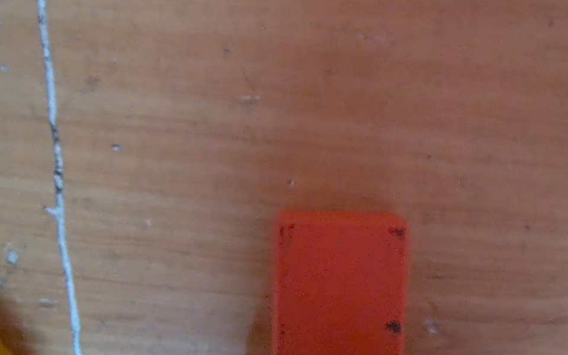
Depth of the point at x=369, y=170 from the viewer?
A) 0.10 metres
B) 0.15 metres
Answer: A)
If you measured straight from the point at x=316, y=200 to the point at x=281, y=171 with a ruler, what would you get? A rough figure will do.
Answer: 0.01 metres
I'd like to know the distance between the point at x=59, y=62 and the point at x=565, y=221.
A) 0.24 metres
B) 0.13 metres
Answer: B)
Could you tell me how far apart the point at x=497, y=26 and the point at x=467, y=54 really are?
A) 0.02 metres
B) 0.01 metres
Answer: B)
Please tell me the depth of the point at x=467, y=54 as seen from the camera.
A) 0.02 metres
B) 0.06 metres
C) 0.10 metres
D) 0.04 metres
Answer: C)
